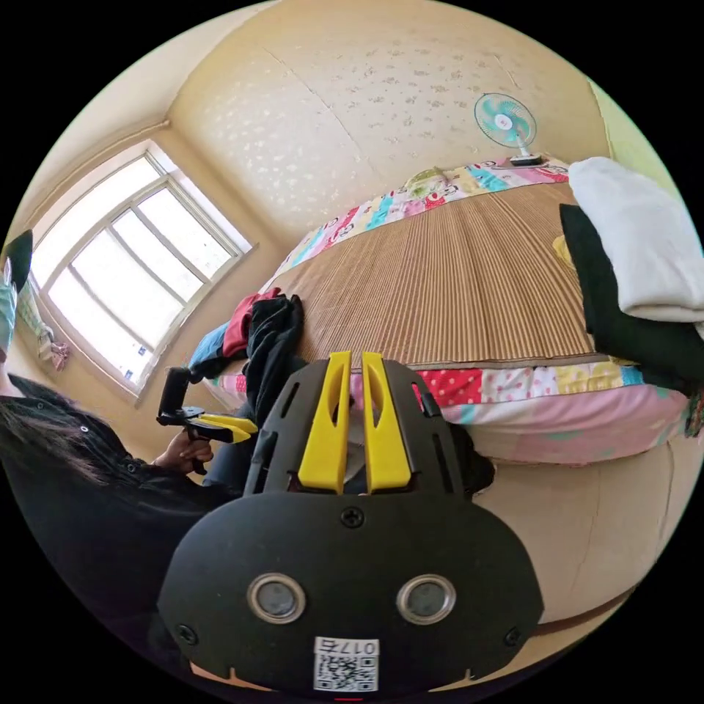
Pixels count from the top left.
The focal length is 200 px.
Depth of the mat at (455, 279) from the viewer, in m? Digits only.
0.386

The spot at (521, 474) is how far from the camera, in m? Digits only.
0.566

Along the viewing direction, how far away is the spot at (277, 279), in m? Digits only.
1.309

